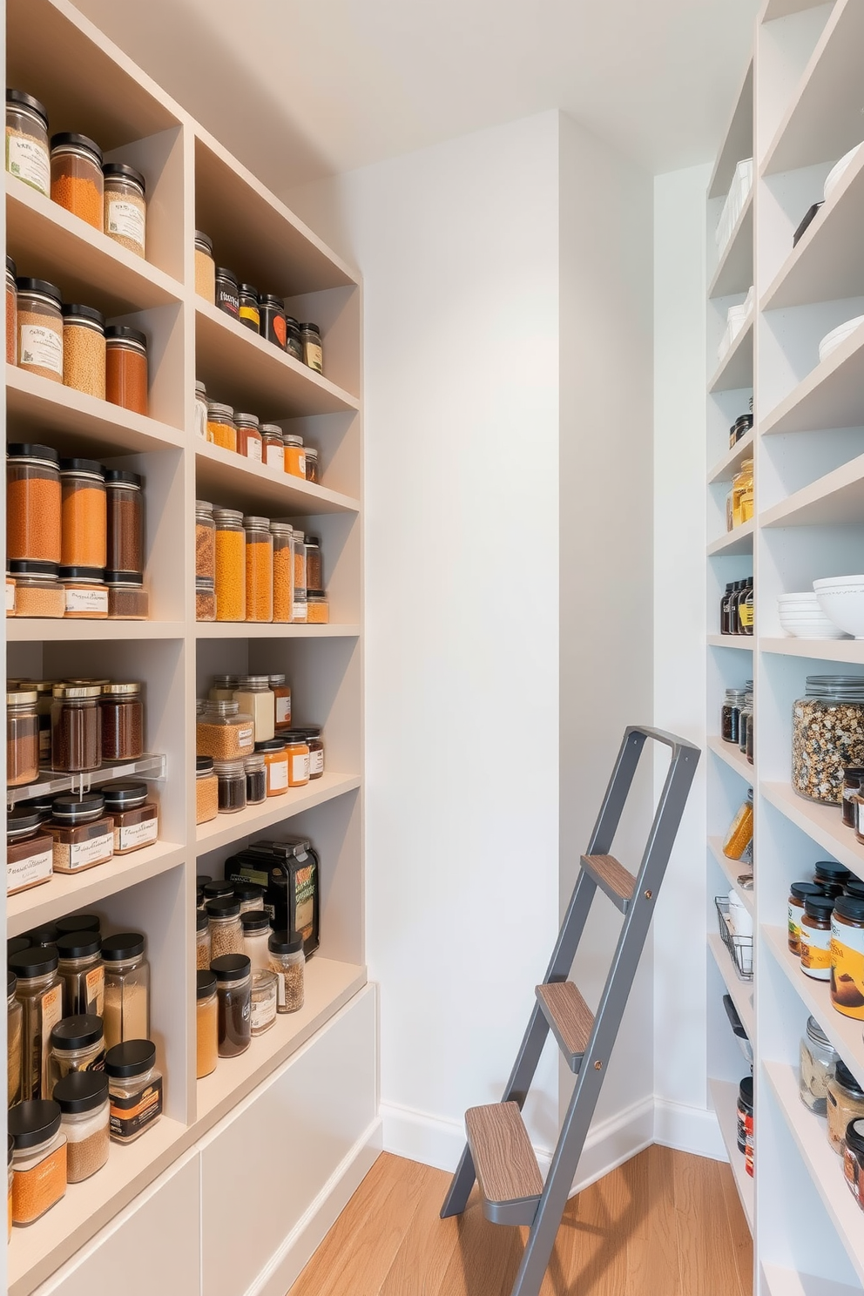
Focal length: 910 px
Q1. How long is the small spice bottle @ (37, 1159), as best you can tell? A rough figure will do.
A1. close to 0.13 m

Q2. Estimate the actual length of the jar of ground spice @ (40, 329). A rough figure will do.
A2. I make the jar of ground spice @ (40, 329) about 0.11 m.

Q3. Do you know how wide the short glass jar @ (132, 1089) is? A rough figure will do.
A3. Just about 0.06 m.

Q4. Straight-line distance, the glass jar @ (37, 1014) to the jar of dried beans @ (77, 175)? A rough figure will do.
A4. It's about 0.98 m.

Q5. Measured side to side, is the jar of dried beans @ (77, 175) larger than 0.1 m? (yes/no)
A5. no

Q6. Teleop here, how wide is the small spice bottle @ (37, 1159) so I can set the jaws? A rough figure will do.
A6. About 0.06 m, judging by the image.

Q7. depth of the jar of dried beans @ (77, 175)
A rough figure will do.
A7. Around 1.06 m.

